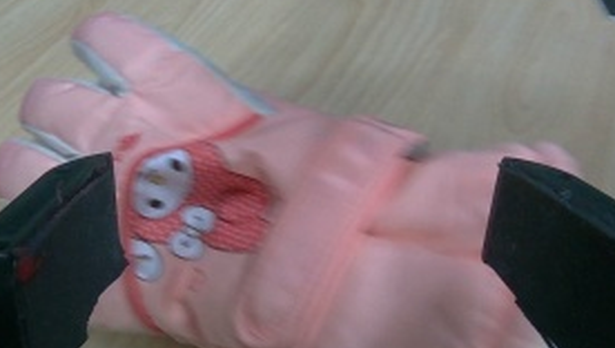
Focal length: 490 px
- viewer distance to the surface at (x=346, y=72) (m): 0.295
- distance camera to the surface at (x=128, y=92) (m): 0.169
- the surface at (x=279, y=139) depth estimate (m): 0.152
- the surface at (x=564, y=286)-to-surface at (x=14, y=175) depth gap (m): 0.097
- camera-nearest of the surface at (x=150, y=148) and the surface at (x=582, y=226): surface at (x=582, y=226)
